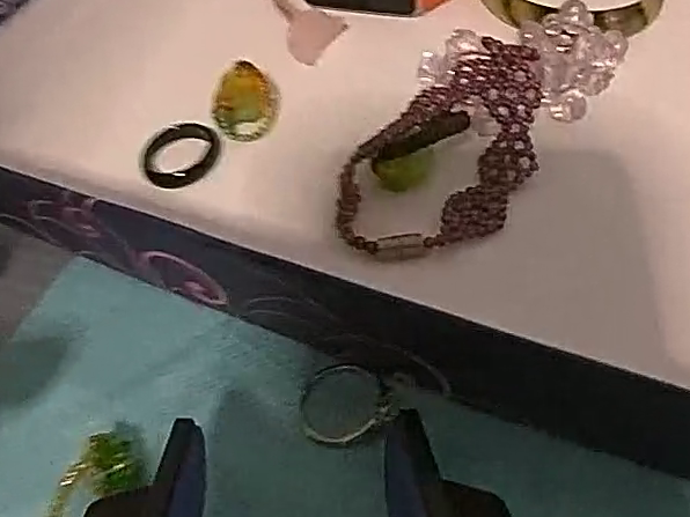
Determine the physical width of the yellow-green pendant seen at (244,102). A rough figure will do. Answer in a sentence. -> That'd be about 2 centimeters.
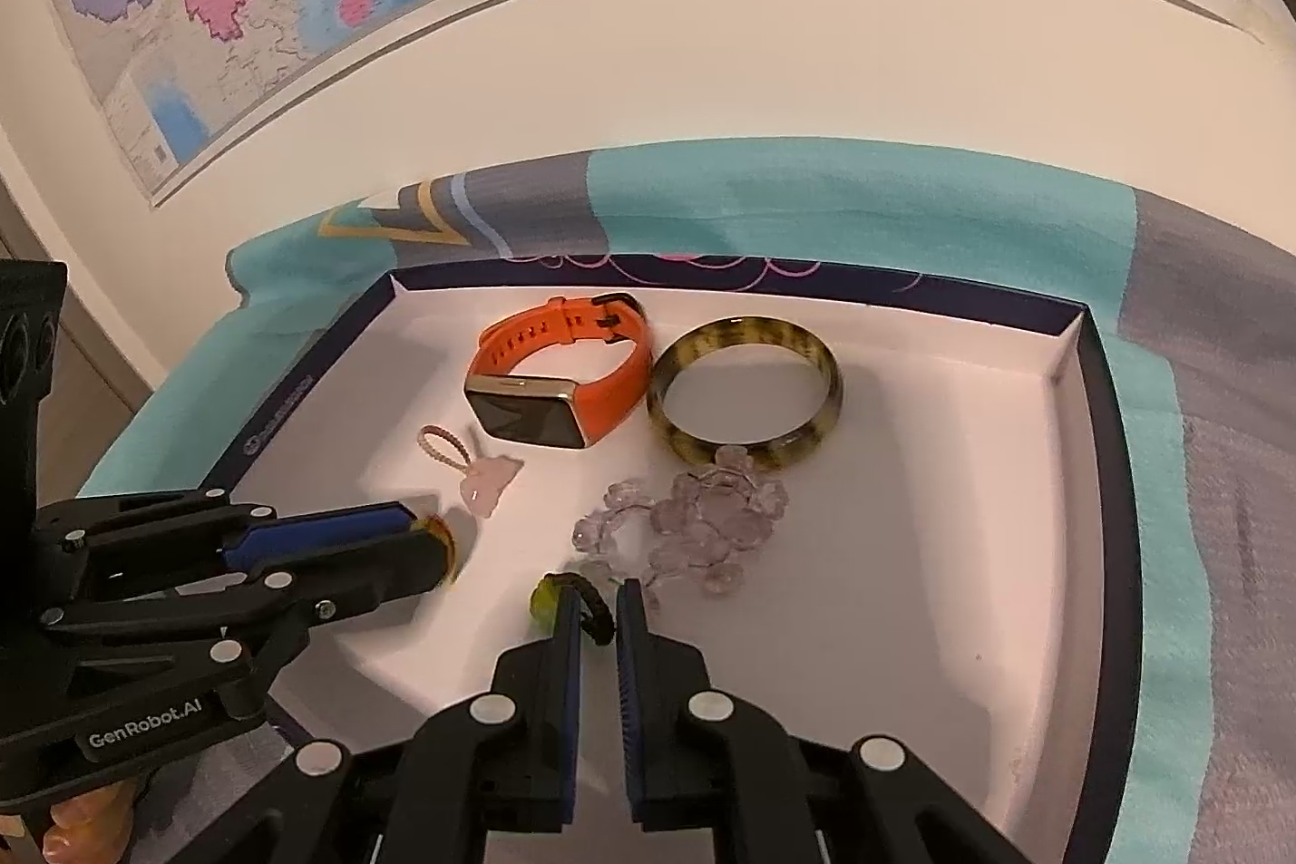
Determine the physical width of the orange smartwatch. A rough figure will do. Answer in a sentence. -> That'd be about 6 centimeters.
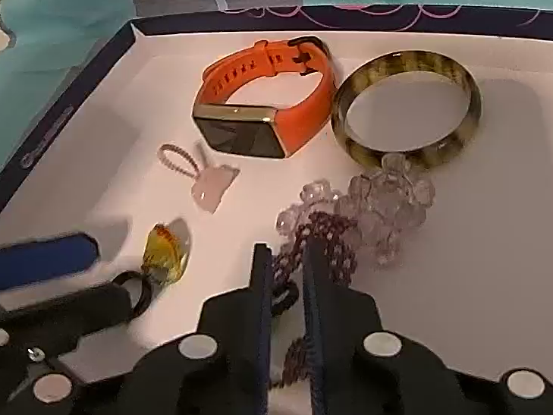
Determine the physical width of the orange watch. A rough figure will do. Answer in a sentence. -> That'd be about 6 centimeters.
